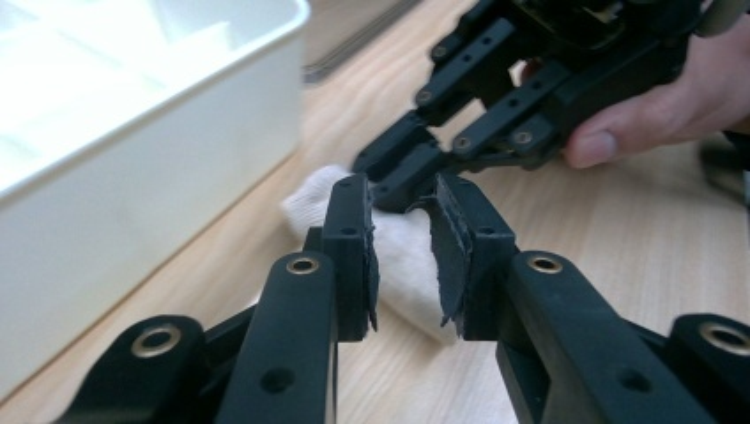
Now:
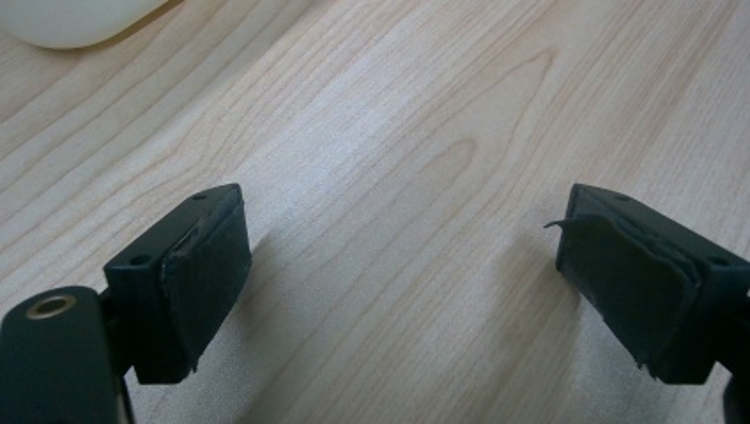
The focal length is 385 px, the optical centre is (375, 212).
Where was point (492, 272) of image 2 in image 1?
out of view
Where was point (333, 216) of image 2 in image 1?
out of view
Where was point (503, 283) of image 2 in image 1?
out of view
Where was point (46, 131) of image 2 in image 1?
out of view
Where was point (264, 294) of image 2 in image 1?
out of view
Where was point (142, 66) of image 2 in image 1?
out of view
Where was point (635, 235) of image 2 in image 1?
on the gripper
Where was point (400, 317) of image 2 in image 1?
out of view
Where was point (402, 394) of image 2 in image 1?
out of view
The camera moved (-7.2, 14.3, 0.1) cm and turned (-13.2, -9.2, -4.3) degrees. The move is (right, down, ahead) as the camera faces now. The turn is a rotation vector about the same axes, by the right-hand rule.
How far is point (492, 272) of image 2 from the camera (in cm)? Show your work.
In image 1: out of view, so can't triangulate
Depth ≈ 10.0 cm
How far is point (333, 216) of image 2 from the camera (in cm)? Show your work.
In image 1: out of view, so can't triangulate
Depth ≈ 10.7 cm
